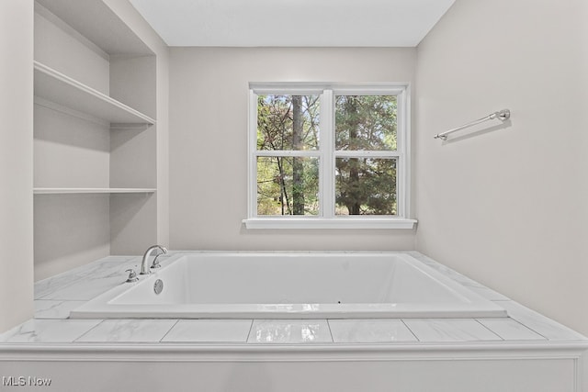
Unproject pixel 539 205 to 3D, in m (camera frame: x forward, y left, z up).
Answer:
(1.33, -1.01, -0.04)

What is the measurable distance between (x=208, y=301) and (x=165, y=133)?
134 centimetres

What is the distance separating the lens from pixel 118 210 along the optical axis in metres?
2.48

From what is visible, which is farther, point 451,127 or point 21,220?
point 451,127

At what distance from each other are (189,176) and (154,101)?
0.62 m

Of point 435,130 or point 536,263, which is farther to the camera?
point 435,130

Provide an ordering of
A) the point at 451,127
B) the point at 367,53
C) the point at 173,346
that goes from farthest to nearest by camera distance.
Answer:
1. the point at 367,53
2. the point at 451,127
3. the point at 173,346

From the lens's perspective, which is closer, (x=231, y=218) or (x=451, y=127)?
(x=451, y=127)

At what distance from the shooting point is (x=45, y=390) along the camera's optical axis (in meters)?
1.10

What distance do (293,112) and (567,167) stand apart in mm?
1950

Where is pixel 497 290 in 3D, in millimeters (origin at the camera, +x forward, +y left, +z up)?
(1612, -1008, -469)

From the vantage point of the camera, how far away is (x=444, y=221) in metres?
2.16

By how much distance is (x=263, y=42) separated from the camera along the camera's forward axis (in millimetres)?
2510

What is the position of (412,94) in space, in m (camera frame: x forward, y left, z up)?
(2.62, -0.95, 0.82)

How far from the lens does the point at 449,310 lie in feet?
4.31

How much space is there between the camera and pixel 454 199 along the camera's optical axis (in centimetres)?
202

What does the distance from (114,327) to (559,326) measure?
1.67 metres

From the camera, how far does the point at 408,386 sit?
3.62 feet

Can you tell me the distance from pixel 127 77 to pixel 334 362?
7.90 ft

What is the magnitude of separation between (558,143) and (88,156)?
2.59 meters

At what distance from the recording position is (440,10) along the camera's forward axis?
2.10 meters

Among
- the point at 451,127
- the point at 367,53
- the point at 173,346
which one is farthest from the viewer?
the point at 367,53

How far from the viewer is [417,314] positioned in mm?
1306
